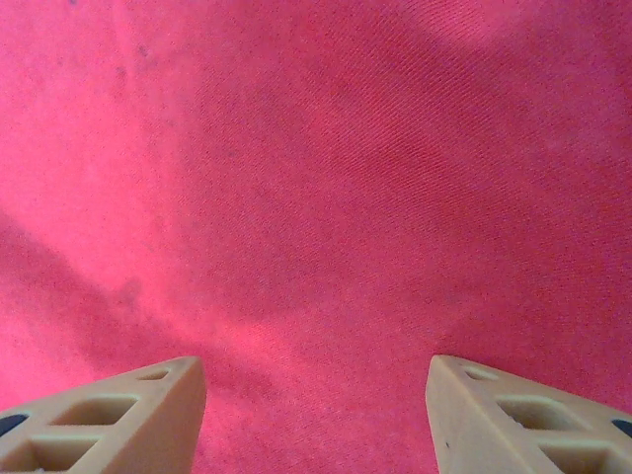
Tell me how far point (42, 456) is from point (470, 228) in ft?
0.285

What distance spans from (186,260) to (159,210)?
0.051 feet

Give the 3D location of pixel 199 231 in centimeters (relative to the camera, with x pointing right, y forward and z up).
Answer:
(-3.1, 10.5, 0.1)

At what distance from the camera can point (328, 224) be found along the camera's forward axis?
93 millimetres

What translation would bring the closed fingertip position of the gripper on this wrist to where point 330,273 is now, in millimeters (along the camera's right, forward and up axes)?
(3, 1, 25)

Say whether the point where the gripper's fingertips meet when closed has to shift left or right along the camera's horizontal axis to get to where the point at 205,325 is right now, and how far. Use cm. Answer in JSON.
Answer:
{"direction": "left", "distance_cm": 3.2}

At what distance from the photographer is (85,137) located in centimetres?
11.2

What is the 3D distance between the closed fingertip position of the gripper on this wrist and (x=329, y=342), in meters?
0.009

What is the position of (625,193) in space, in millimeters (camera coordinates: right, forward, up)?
(58, 72, 8)

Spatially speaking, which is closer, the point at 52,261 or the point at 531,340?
the point at 531,340

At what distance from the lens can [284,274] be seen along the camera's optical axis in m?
0.099

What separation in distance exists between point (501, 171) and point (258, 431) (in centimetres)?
9.5

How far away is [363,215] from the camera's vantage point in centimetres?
8.9

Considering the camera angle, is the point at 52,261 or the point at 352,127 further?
the point at 52,261

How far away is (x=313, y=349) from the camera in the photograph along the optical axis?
101 millimetres

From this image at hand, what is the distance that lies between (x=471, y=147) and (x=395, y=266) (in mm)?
30

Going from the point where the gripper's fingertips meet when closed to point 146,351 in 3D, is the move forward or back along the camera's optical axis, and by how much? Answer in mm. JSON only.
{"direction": "forward", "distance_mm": 27}

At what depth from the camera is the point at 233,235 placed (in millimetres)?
102

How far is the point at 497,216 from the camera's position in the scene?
8.0 centimetres

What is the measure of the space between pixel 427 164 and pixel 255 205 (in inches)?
1.67

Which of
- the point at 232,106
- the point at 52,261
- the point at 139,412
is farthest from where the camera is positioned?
the point at 52,261

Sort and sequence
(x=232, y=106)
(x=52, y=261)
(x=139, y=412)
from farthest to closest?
(x=52, y=261) → (x=232, y=106) → (x=139, y=412)

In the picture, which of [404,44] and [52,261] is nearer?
[404,44]

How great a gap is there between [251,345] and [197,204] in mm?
41

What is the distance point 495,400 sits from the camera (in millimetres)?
70

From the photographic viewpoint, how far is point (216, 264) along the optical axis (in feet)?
0.346

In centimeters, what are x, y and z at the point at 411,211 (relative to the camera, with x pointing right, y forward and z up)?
(2.2, 8.6, 0.5)
